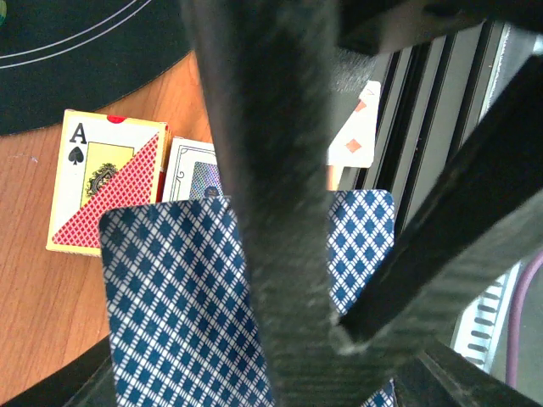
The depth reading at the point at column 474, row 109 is 27.4 cm.
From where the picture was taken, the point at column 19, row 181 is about 22.6 cm away.
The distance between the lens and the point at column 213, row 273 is 6.3 cm.
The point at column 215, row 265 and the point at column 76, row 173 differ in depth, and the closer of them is the point at column 215, row 265.
